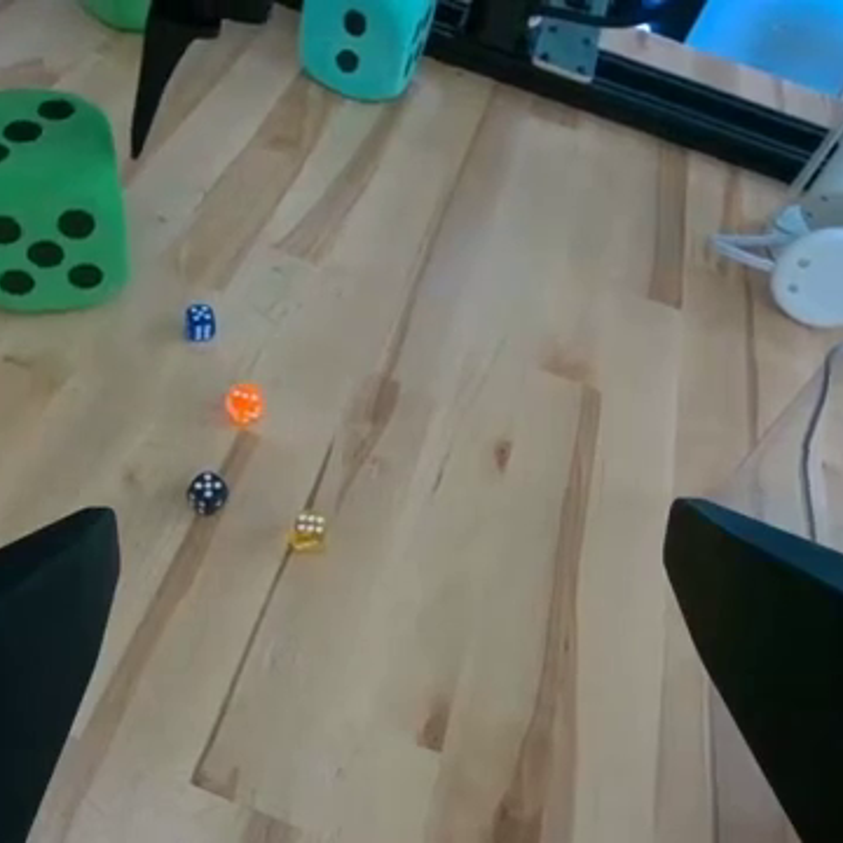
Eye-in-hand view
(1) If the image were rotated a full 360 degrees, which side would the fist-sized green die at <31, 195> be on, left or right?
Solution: left
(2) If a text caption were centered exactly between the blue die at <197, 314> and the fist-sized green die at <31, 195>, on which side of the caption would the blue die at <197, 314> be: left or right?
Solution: right
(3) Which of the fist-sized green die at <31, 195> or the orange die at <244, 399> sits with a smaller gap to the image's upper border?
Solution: the fist-sized green die
